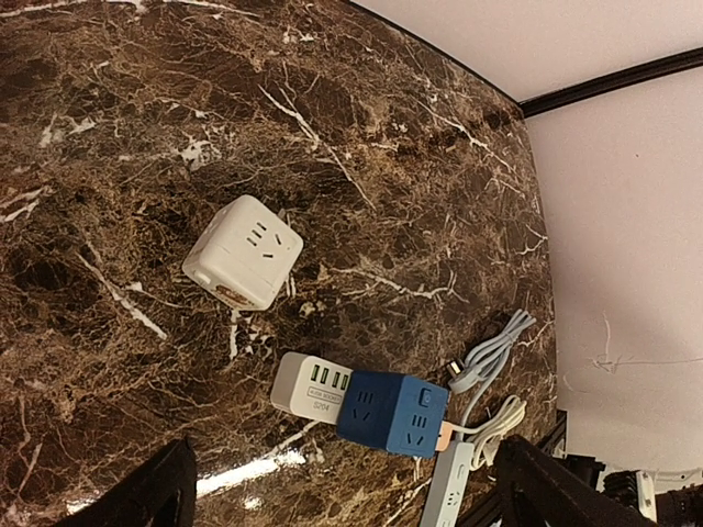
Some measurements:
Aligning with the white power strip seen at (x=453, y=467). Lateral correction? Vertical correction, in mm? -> right 129, down 292
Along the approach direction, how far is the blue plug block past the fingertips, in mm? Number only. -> 126
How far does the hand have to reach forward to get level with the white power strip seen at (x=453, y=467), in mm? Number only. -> 198
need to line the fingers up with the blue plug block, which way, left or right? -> right
